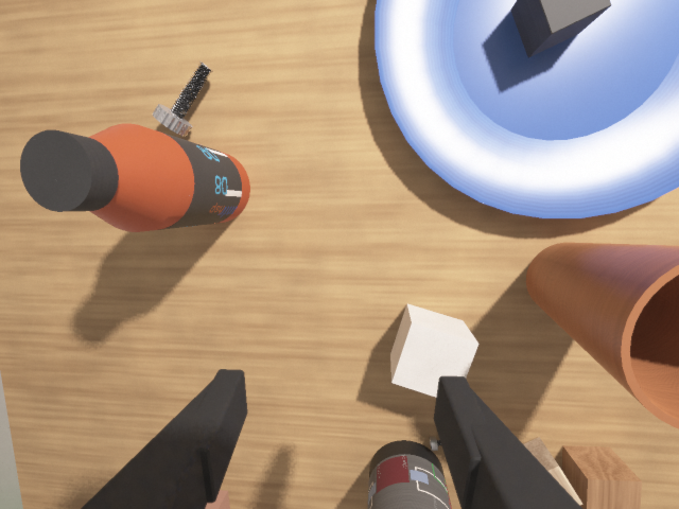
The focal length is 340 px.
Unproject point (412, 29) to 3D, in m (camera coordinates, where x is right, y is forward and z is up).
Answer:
(0.044, 0.209, 0.137)

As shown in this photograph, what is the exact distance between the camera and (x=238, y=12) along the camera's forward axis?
0.232 m

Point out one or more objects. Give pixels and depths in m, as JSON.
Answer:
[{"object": "cube", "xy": [430, 350], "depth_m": 0.207}, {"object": "bottle", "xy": [134, 178], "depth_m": 0.146}, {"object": "cup", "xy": [610, 309], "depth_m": 0.134}, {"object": "bolt", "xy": [183, 103], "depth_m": 0.230}, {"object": "plate", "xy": [538, 108], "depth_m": 0.214}]

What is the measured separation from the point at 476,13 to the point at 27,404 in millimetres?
466

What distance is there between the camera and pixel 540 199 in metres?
0.210

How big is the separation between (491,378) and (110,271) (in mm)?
302

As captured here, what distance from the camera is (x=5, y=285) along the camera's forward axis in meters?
0.287

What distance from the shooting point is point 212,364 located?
27.3 cm

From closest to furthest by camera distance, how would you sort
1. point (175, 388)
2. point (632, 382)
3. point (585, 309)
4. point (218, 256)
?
point (632, 382)
point (585, 309)
point (218, 256)
point (175, 388)

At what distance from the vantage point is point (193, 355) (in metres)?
0.274

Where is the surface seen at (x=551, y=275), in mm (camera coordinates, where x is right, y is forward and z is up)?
(121, 195, -12)

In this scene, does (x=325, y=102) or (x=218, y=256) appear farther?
(x=218, y=256)

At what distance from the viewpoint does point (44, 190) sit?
0.130m

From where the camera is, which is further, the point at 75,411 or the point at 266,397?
the point at 75,411

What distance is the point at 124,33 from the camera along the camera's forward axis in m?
0.244

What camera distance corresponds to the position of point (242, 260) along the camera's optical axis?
0.844ft

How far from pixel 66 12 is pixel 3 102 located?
8.6cm

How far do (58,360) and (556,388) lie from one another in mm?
395
